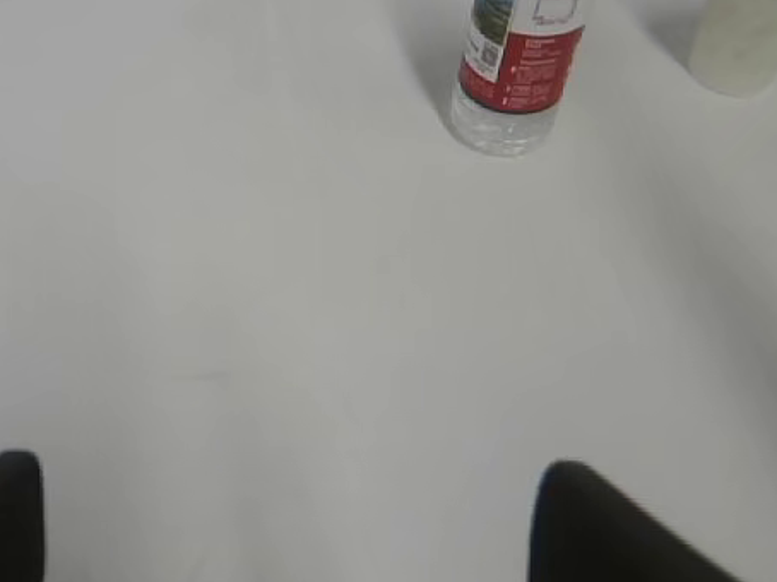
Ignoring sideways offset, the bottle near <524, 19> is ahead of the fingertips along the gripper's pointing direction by 36 centimetres.
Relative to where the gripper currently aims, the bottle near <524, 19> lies 12 centimetres to the right and 4 centimetres up.
